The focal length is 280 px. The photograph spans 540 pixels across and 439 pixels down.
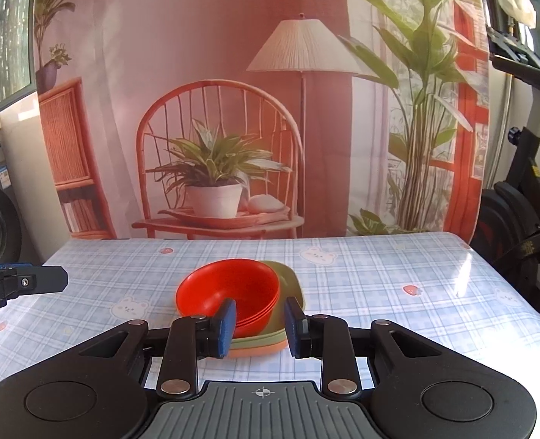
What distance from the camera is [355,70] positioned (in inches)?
21.17

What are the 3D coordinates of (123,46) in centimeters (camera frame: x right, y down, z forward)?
(-34.0, -41.9, 51.9)

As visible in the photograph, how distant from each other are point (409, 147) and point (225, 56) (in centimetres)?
46.6

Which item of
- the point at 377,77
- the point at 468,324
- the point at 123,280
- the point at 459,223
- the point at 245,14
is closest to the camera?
the point at 468,324

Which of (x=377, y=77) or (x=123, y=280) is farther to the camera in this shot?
(x=377, y=77)

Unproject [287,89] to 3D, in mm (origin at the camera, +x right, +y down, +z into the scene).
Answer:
(39, -280, 566)

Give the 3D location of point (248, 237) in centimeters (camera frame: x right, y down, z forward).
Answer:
(-5.4, 4.6, 72.7)

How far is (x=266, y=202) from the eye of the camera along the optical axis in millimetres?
693

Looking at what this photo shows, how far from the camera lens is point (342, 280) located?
0.423 meters

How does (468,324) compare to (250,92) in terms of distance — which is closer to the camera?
(468,324)

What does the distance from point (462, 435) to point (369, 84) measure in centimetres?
64.5

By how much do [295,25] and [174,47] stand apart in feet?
0.878

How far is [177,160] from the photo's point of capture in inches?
25.55

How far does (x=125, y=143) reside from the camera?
0.632 meters

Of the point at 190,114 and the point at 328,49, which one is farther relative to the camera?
the point at 190,114

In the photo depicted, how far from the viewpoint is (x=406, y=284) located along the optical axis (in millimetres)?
400

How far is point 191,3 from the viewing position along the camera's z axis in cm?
47.7

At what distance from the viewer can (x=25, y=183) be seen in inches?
40.40

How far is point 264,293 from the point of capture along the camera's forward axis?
0.326 metres

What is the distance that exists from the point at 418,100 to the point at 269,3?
39.3cm

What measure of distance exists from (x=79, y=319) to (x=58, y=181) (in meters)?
0.542

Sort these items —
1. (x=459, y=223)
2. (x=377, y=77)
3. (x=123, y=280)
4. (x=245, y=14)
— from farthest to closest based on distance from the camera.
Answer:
(x=459, y=223), (x=377, y=77), (x=245, y=14), (x=123, y=280)

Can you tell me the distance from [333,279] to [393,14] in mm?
583
